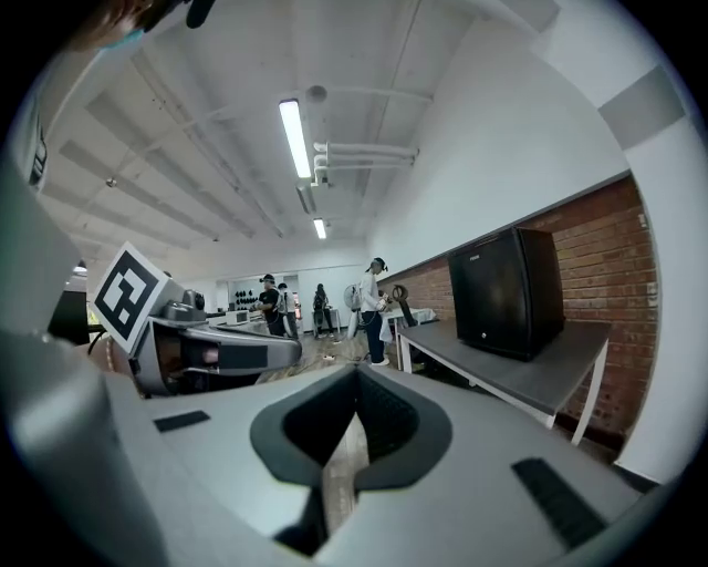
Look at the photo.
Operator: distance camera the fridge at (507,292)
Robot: 51 centimetres
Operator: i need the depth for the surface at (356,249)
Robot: 566 centimetres
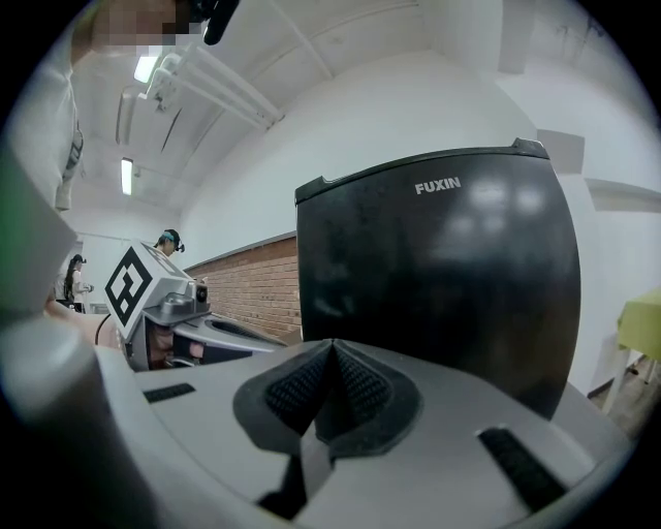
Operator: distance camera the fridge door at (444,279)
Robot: 14 centimetres
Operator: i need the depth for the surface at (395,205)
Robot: 16 centimetres
